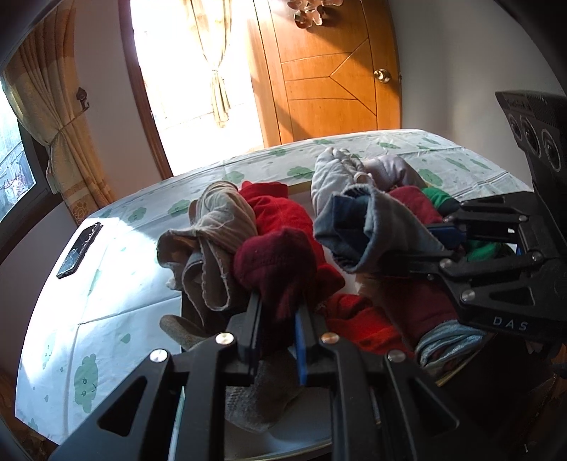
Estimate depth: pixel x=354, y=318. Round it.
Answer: 12 cm.
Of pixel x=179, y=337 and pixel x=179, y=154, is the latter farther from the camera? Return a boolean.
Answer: True
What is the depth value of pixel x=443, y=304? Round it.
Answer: 10 cm.
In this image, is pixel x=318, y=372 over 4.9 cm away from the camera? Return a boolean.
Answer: True
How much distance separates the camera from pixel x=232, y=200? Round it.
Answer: 15 cm.
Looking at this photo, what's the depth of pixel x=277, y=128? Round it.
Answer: 126 cm.
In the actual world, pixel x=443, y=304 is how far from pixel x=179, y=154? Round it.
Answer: 251 cm.
